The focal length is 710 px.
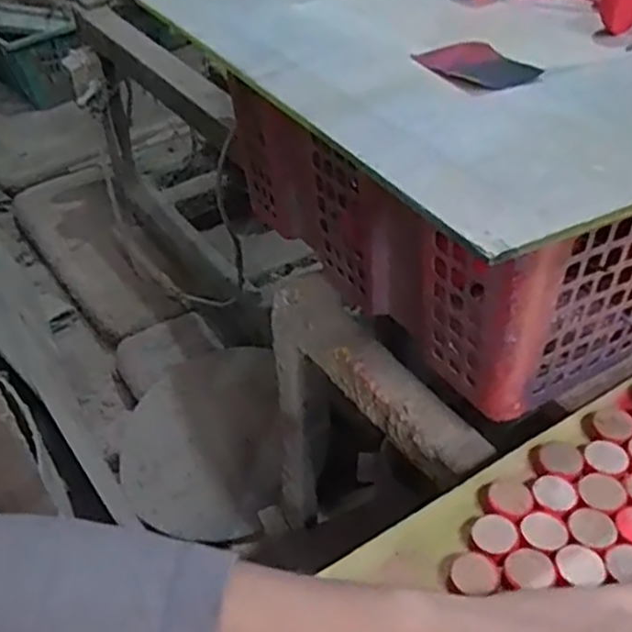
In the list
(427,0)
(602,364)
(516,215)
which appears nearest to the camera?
(516,215)

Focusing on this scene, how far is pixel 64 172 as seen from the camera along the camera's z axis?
178.1 cm

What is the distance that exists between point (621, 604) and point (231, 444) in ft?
2.689

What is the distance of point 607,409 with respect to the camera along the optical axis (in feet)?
1.308

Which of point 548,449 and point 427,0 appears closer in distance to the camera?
point 548,449

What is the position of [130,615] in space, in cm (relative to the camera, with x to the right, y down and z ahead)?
(-7.2, 11.7, 27.6)

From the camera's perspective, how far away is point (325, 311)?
1.728 ft

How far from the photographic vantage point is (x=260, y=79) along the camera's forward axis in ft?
1.185

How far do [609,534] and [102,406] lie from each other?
1069 mm

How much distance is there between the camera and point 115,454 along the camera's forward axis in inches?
43.10

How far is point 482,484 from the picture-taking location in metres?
0.369

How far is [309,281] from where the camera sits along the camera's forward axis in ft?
1.777

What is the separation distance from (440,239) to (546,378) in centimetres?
9.8

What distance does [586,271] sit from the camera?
1.153 ft

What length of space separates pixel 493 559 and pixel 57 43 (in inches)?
77.54

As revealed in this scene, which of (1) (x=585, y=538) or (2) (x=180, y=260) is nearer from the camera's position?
(1) (x=585, y=538)

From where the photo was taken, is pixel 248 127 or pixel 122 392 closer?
pixel 248 127

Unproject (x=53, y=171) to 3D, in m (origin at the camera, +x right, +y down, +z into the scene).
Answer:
(-0.661, -0.362, 1.796)

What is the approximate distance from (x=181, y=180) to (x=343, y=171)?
1161 mm

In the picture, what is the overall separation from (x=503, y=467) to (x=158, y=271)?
1.186 m

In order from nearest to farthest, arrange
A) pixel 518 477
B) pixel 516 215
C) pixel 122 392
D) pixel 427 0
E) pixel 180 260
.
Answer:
pixel 516 215 → pixel 518 477 → pixel 427 0 → pixel 122 392 → pixel 180 260

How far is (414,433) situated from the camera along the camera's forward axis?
0.434 m

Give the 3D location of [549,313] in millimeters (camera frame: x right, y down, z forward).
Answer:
(116, -1, 355)
